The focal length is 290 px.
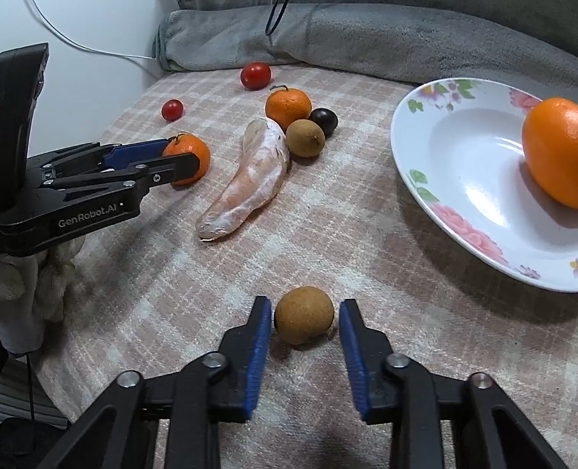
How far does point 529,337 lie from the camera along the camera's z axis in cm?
10.1

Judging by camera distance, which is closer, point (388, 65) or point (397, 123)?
point (397, 123)

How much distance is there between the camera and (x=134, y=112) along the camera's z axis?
13.07 inches

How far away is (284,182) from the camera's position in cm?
19.3

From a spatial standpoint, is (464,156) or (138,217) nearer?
(464,156)

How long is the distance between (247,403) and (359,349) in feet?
0.126

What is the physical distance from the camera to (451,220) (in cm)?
11.7

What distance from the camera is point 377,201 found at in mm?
168

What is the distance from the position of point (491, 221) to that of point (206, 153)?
20.4 cm

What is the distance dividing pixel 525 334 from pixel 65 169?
1.010 ft

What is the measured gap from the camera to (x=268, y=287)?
0.494 feet

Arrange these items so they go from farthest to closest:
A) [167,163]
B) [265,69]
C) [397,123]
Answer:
1. [265,69]
2. [167,163]
3. [397,123]

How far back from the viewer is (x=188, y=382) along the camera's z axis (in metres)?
0.065

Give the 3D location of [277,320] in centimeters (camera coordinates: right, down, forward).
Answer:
(-0.5, 3.8, 12.3)

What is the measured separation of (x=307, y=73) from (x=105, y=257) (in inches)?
10.48

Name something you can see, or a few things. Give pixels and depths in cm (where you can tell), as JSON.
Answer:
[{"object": "small brown fruit", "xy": [303, 315], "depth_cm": 11.8}, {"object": "flowered plate", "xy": [475, 183], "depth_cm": 15.3}, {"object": "orange", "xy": [570, 153]}]

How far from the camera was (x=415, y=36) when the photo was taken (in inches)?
7.57

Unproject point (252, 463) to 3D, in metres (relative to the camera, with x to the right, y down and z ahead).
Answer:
(-0.019, 0.107, 0.101)
